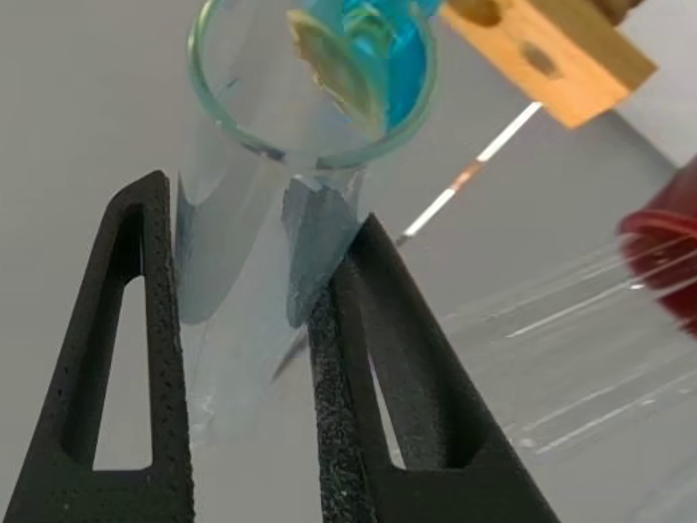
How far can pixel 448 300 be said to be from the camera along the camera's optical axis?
0.419 meters

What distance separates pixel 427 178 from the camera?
0.419m

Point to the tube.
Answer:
(265, 201)

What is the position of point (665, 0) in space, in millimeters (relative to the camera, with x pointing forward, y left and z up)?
(324, -107, 90)

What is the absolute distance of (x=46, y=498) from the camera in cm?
7.6

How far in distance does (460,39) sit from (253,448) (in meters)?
0.215

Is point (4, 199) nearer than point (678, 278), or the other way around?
point (678, 278)

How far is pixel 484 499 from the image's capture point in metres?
0.082

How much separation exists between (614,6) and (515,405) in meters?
0.255

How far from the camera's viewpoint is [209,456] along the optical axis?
0.407m

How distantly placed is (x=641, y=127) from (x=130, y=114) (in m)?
0.232

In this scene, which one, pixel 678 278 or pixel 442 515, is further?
pixel 678 278

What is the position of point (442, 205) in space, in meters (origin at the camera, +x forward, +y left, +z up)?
(0.419, -0.041, 0.026)

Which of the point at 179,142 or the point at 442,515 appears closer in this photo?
the point at 442,515

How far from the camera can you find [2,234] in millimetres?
398

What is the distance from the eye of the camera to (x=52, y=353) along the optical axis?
40.1 centimetres

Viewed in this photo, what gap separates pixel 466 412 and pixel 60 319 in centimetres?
34.5

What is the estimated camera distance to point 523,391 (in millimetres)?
421
